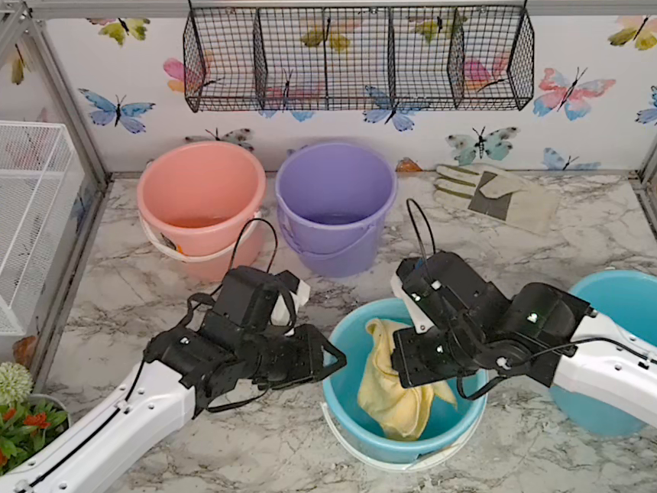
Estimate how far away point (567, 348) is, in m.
0.490
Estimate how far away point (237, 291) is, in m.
0.621
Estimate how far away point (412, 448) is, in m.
0.691
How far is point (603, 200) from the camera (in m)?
1.195
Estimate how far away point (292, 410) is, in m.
0.910
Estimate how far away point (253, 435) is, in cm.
88.7
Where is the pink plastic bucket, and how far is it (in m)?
(205, 200), 0.958 m
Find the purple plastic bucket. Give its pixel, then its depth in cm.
(334, 222), 91.6 cm
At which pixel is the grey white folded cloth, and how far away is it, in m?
(499, 191), 1.197 m
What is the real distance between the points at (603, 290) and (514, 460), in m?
0.286
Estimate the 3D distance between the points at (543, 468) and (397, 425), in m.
0.280
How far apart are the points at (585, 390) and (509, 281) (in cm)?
57.6
